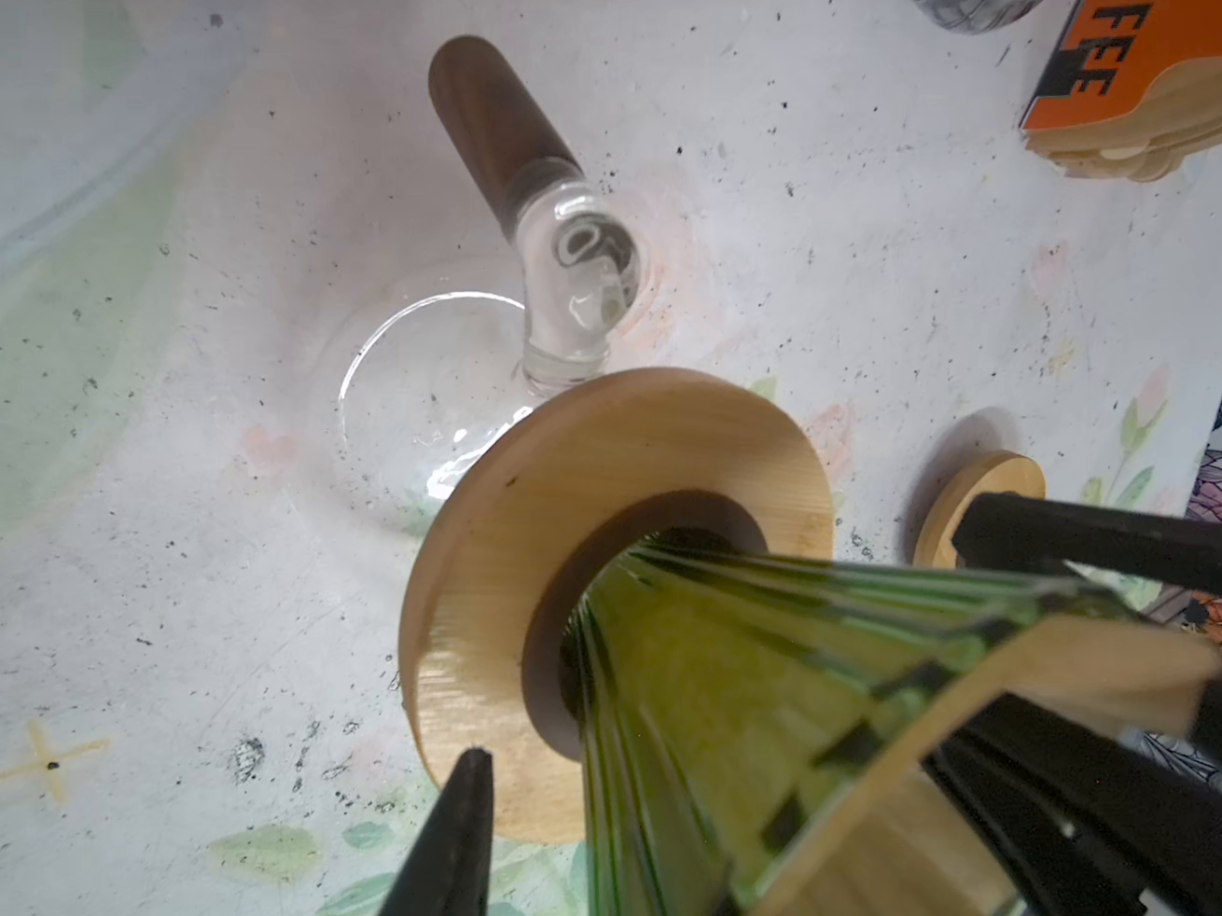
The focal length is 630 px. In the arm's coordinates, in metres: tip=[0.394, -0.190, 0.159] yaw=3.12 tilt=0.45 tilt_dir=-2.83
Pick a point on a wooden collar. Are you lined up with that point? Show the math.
Wooden collar: at (499, 567)
Spot straight below the gripper: (561, 792)
Offset right in the image ~ 0.000 m
Offset up in the image ~ 0.023 m
Image right, in the arm's axes = (cos(yaw), sin(yaw)) = (cos(3.12), sin(3.12)) = (-1.000, 0.022)
Image up, in the arm's axes = (-sin(yaw), cos(yaw)) = (-0.022, -1.000)
Move = offset right * image right + offset up * image up = 0.000 * (-1.000, 0.022) + 0.023 * (-0.022, -1.000) = (-0.001, -0.023) m
Goal = tip + move = (0.394, -0.190) + (-0.001, -0.023) = (0.393, -0.213) m
Length of the move = sqrt((-0.001)**2 + (-0.023)**2) = 0.023 m
Lined up (within 0.02 m)? 0.023 >= 0.02, so no
